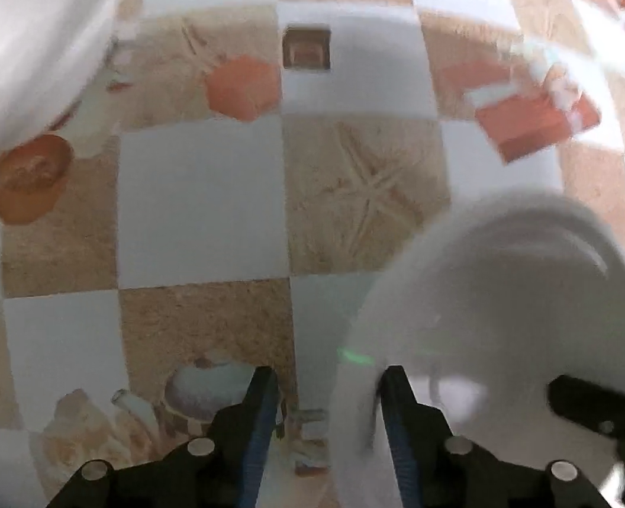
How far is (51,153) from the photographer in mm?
136

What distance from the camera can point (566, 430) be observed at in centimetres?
12.3

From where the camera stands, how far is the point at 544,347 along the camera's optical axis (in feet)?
0.454

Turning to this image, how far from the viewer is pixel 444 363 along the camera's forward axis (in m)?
0.137

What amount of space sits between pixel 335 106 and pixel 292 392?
0.120m

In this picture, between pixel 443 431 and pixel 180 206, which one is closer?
pixel 443 431

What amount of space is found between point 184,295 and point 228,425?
6.5 cm

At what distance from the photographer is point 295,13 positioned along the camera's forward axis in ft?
0.482

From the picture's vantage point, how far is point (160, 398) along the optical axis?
5.29 inches

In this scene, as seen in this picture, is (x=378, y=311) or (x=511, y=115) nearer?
(x=378, y=311)

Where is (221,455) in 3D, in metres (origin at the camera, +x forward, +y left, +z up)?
(0.075, 0.022, -0.047)

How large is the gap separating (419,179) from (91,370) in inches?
6.43

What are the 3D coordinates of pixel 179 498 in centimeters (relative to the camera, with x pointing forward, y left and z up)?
(5.8, 2.8, -4.9)

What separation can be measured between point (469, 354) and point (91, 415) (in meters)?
0.169

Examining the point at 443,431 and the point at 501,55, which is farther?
the point at 501,55

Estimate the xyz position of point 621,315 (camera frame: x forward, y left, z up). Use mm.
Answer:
(115, -135, -24)

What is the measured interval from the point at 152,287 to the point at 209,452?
0.081 metres

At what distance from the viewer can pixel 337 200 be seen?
0.144m

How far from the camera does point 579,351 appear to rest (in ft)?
0.425

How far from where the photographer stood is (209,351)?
0.138m

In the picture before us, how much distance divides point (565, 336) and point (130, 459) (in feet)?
0.678
